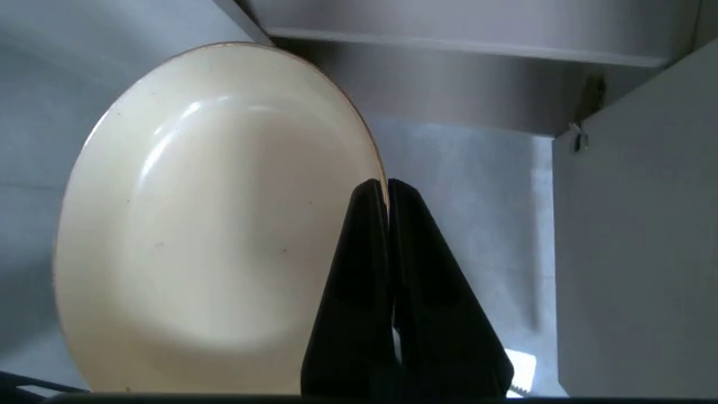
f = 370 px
camera to the surface at (x=99, y=88) distance pls
Roughly is fine. Use a full sentence.
In this image, the depth of the surface at (x=99, y=88) is roughly 26 inches.

Is the open door at pixel (x=640, y=225) more distant from the camera than 8 inches?
Yes.

When you look at this picture and think about how far things are from the camera, which would you say is nearer, the surface at (x=616, y=172) or the surface at (x=503, y=299)? Use a full sentence.
Comparing the surface at (x=616, y=172) and the surface at (x=503, y=299), the smaller distance from the camera belongs to the surface at (x=616, y=172).

How far off is the surface at (x=480, y=173) from whoever took this picture? Roughly is fine. Use a full sentence.
Relative to the camera, the surface at (x=480, y=173) sits at a depth of 29 inches.

checking depth order, the surface at (x=540, y=42) or the surface at (x=123, y=217) nearer the camera? Use a full sentence.
Of the surface at (x=540, y=42) and the surface at (x=123, y=217), the one in front from the camera's view is the surface at (x=123, y=217).

